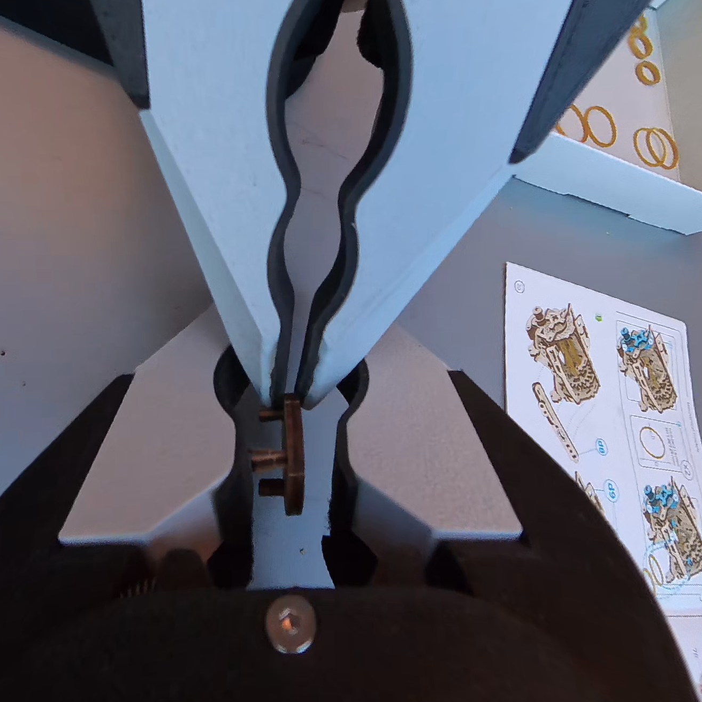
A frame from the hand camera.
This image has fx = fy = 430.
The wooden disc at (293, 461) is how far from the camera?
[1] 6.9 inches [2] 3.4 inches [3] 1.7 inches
2
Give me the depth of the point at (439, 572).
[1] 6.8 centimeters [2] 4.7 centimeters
1
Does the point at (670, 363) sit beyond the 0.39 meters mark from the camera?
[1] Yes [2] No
2
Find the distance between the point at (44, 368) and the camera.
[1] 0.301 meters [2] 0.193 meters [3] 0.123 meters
3
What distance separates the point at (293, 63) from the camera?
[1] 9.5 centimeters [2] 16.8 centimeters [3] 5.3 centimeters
2
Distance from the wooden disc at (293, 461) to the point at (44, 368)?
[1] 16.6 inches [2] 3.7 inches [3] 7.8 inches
2
